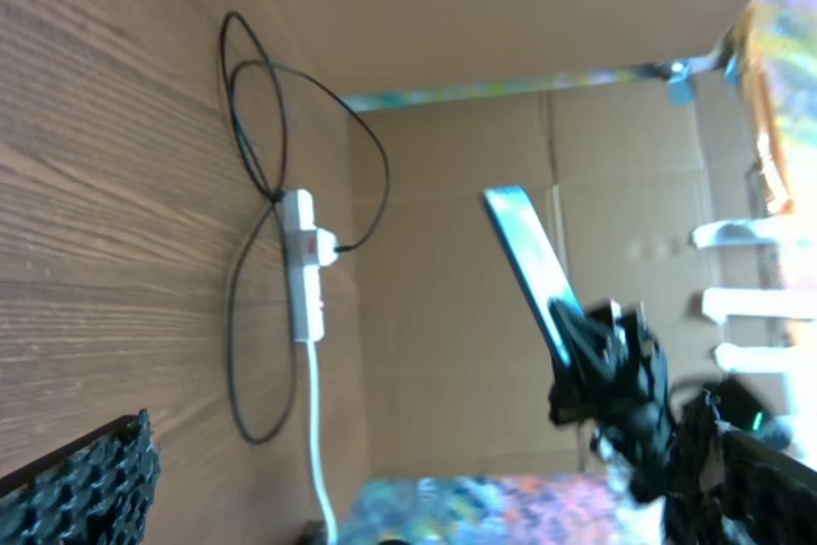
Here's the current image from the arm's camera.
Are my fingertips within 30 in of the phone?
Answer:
yep
